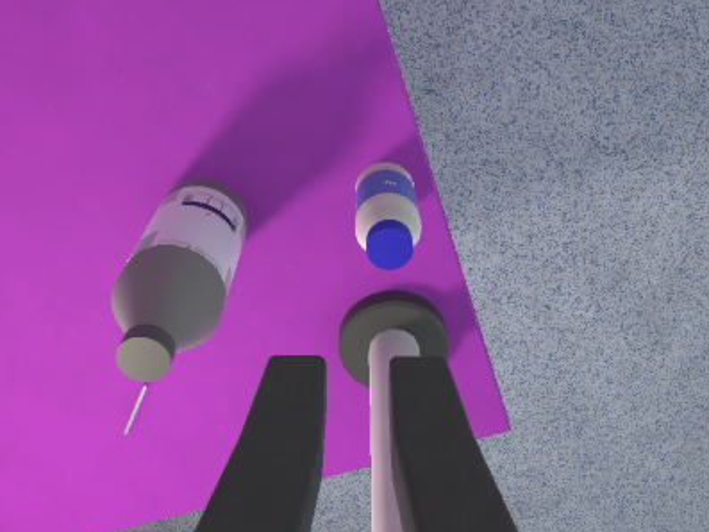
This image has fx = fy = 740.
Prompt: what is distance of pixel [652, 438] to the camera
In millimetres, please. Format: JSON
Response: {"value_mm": 1512}

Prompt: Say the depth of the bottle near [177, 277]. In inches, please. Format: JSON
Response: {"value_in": 17.0}

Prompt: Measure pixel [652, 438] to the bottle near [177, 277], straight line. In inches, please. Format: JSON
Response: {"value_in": 52.8}

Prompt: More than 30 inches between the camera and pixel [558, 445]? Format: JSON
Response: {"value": true}

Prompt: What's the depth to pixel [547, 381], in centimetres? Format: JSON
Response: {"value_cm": 144.3}

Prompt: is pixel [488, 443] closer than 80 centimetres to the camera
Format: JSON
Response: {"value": false}

